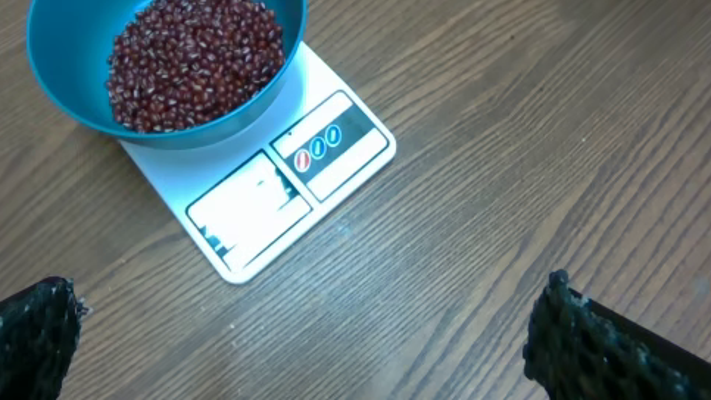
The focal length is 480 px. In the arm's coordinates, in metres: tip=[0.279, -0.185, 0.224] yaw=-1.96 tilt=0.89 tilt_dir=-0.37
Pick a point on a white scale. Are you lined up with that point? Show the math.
White scale: at (252, 187)
Where the gripper would land if it went straight down: (313, 339)
Offset right in the picture ≈ -0.042 m
Offset up in the picture ≈ 0.095 m
Picture right, in the arm's axes = (cos(yaw), sin(yaw)) = (cos(-1.96), sin(-1.96)) = (-0.379, -0.925)
Picture up, in the arm's axes = (-sin(yaw), cos(yaw)) = (0.925, -0.379)
Move = offset right × picture right + offset up × picture up = -0.042 × (-0.379, -0.925) + 0.095 × (0.925, -0.379) = (0.104, 0.003) m
New position = tip + move = (0.279, -0.185) + (0.104, 0.003) = (0.383, -0.182) m
Length of the move = √(0.104² + 0.003²) = 0.104 m
Lined up (within 0.02 m)? 0.104 ≥ 0.02, so no
